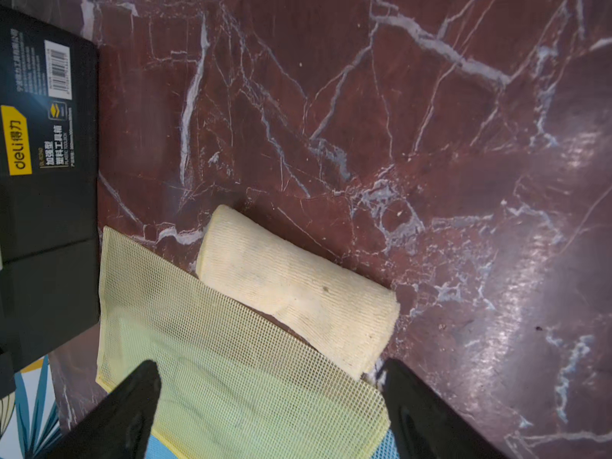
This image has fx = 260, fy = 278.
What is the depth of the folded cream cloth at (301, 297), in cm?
19.3
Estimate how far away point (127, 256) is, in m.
0.315
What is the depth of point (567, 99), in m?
0.131
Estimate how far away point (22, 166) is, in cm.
22.8
